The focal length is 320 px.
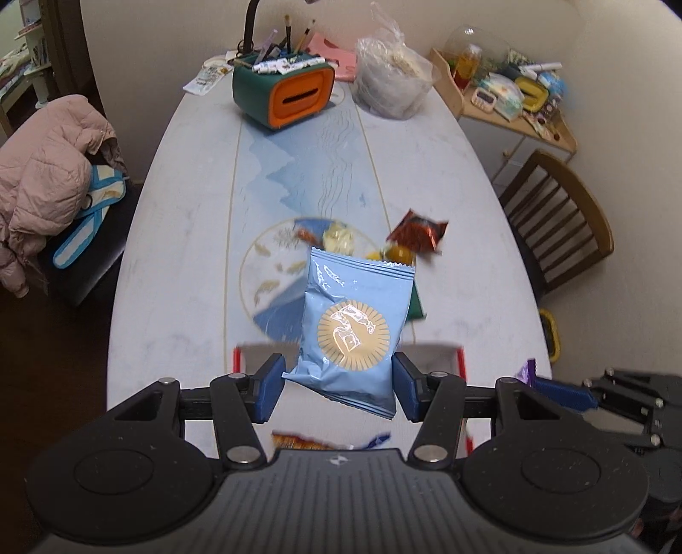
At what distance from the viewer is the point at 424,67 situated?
2.229ft

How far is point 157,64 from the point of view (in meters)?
0.804

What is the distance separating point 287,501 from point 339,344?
0.097 metres

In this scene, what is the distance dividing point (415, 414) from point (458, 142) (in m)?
0.861

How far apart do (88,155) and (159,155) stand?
20.32 inches

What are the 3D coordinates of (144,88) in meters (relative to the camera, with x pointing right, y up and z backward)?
(-0.734, 0.743, -0.874)

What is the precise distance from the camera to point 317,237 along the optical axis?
1.802 feet

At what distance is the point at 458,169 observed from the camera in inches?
28.26

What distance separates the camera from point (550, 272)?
41.56 inches

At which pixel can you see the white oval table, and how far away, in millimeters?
(179, 239), 497 millimeters

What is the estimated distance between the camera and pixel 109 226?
2.606 feet

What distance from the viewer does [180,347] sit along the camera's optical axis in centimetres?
42.2

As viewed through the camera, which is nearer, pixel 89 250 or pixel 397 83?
pixel 397 83

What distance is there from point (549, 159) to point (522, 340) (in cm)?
74.6

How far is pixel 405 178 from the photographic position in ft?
2.173

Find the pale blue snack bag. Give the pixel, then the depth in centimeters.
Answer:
(354,328), 14.6 centimeters

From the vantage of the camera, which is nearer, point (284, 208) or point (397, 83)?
point (284, 208)

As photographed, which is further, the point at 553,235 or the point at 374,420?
the point at 553,235

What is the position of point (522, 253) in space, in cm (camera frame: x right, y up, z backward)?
(70.6, 11.6, -107.4)
